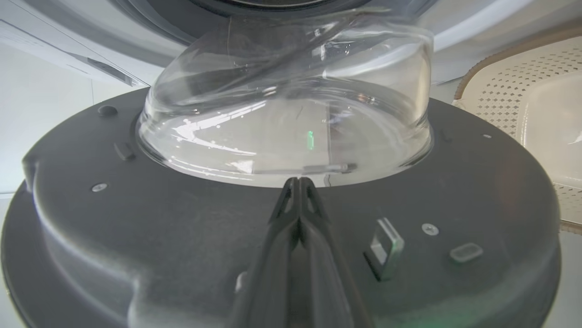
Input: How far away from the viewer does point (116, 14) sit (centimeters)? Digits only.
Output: 24.0
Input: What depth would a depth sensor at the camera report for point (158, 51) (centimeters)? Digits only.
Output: 32.3
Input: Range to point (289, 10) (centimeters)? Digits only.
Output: 35.0
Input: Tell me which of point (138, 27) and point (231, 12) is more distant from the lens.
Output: point (231, 12)
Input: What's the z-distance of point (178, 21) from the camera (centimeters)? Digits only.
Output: 27.5
